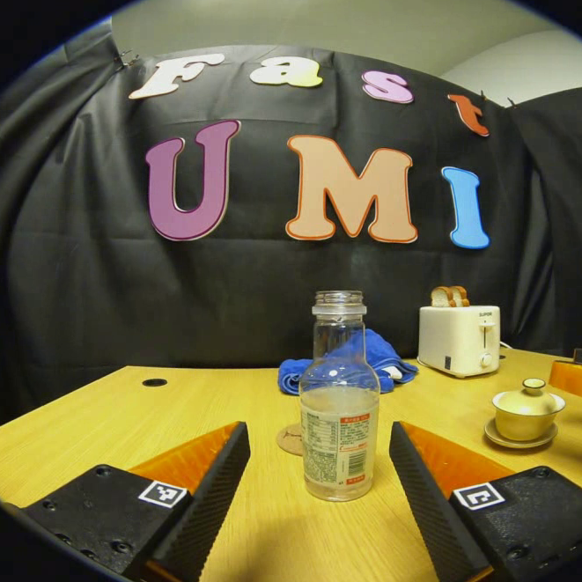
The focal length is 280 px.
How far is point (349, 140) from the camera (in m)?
0.592
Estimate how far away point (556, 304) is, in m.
0.766
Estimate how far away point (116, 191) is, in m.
0.480
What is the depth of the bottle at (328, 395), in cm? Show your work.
Real size: about 5.1 cm
Edges: (300, 395), (378, 395)
Apparent size = 378 - 300 = 78 px
Depth = focal length * real size / apparent size = 280 * 5.1 / 78 = 18.3 cm
